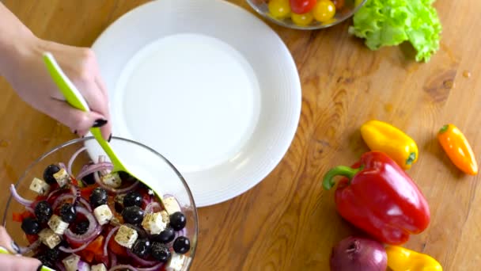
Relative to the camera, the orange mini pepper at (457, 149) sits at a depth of 91.4 centimeters.
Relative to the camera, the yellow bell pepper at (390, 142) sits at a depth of 90.5 centimeters.
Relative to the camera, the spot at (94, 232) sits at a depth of 78.7 centimeters.
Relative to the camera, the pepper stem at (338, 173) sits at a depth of 88.3 centimeters.
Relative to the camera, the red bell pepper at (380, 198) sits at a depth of 87.6 centimeters.
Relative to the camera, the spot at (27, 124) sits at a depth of 92.0 centimeters.
